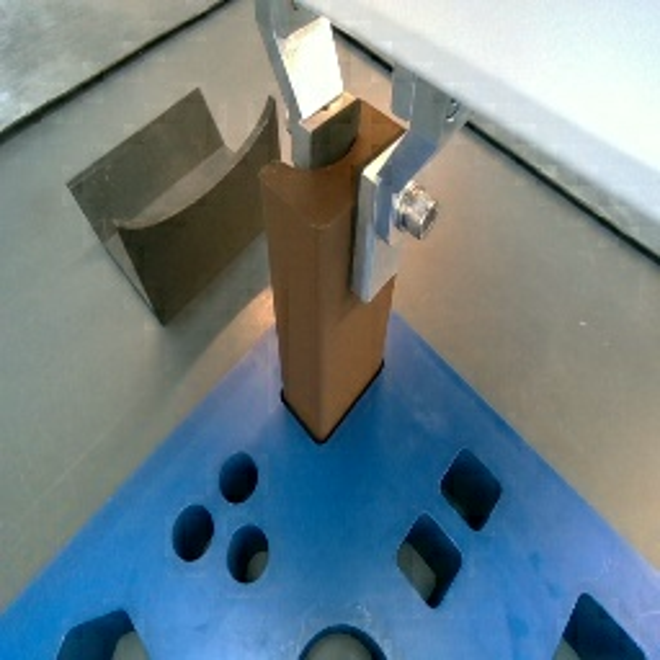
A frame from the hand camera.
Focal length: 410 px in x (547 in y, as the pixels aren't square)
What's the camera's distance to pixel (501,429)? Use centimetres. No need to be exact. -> Looks like 20 centimetres.
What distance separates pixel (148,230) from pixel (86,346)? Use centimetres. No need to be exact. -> Looks like 9 centimetres.
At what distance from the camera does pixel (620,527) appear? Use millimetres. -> Its depth is about 228 millimetres.
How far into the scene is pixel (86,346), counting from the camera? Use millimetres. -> Close to 278 millimetres.
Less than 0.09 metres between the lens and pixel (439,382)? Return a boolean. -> false
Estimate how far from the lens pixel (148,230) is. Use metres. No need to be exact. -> 0.24 metres.
